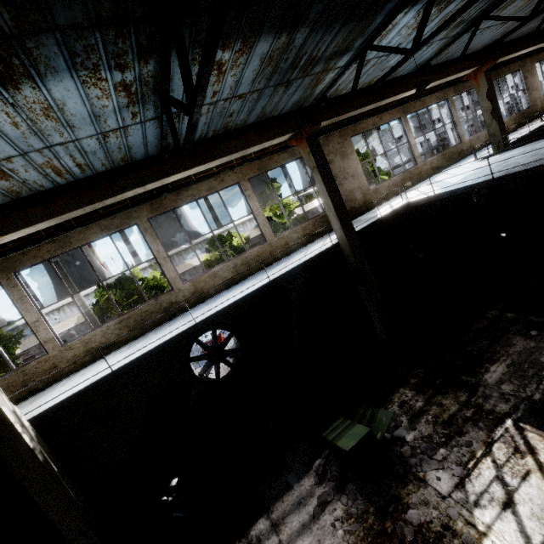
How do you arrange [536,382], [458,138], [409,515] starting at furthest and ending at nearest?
[458,138] > [536,382] > [409,515]

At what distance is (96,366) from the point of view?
8.12 meters

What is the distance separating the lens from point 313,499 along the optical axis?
19.3 ft

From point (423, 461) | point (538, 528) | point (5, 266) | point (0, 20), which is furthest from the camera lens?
point (5, 266)

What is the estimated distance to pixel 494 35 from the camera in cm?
1505

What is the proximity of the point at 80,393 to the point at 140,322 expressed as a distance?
296 centimetres

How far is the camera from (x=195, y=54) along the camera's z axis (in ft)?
19.2

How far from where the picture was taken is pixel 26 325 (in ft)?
140

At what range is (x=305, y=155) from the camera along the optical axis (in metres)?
8.73

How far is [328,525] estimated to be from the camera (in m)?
5.30

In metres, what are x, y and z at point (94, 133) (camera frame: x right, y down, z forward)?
(-4.44, -3.48, 6.82)

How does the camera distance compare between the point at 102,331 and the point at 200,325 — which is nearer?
the point at 200,325

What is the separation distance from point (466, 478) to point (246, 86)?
35.1ft

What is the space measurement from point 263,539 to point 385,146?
5774 cm

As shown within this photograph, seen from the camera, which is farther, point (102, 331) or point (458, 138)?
point (458, 138)

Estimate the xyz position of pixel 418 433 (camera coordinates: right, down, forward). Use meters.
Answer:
(3.34, 3.69, 6.20)

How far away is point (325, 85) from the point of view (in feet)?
35.2

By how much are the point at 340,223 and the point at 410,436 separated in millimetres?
6066

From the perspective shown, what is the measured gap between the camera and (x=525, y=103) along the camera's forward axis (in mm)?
18969

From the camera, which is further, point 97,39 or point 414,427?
point 414,427

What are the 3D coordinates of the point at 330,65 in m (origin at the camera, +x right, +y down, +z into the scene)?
(1.98, -7.04, 9.26)

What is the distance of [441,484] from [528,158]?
944 cm

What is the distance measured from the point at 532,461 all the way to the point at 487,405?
135 centimetres
